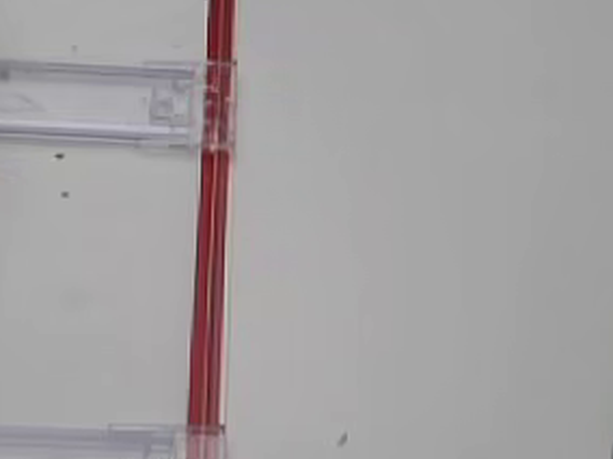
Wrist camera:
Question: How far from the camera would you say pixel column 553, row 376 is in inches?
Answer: 14.4 inches

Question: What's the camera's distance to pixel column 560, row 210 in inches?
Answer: 15.6 inches

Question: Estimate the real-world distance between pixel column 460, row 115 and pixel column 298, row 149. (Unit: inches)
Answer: 2.6 inches

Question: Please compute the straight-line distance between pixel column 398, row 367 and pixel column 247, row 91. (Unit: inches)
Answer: 4.7 inches

